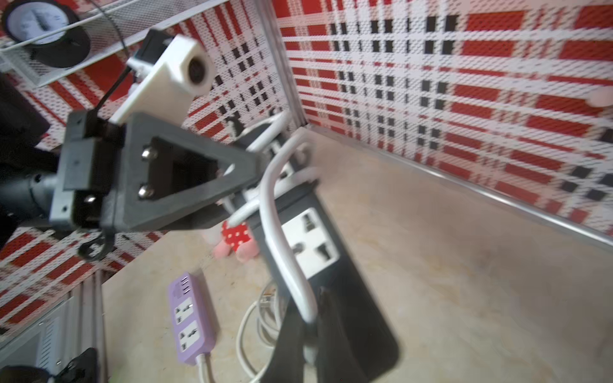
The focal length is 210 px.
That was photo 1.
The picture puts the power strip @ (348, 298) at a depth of 0.13 m.
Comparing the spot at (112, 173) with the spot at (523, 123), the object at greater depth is the spot at (523, 123).
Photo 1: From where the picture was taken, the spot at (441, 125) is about 0.46 m away.
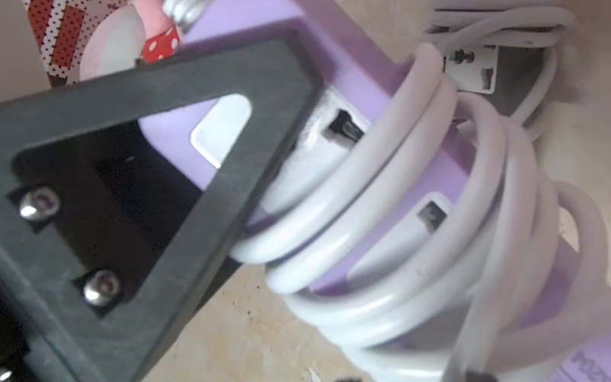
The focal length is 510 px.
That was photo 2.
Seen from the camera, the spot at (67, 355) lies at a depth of 0.13 m.
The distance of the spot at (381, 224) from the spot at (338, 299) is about 0.02 m.
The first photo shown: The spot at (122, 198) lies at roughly 0.12 m from the camera.
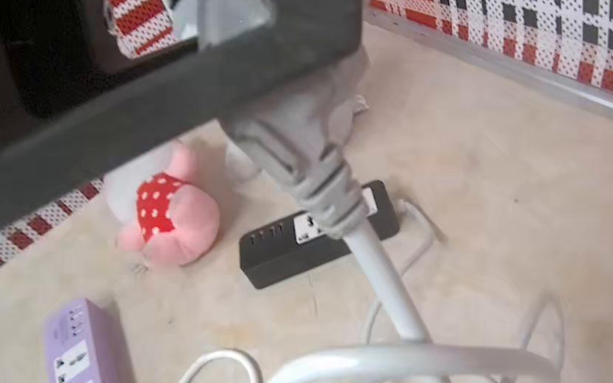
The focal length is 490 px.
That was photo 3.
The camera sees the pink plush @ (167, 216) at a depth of 0.54 m.
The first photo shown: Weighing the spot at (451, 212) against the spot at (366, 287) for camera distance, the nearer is the spot at (366, 287).
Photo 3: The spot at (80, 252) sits 0.66 m from the camera.
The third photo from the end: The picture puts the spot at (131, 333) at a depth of 0.44 m.
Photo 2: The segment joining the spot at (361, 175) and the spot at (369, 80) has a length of 0.02 m.
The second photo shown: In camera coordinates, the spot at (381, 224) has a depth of 0.12 m.
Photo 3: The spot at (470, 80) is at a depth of 0.60 m.
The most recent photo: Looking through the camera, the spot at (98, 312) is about 0.55 m away.
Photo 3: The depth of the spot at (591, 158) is 0.45 m.
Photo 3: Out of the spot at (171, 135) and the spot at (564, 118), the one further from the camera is the spot at (564, 118).
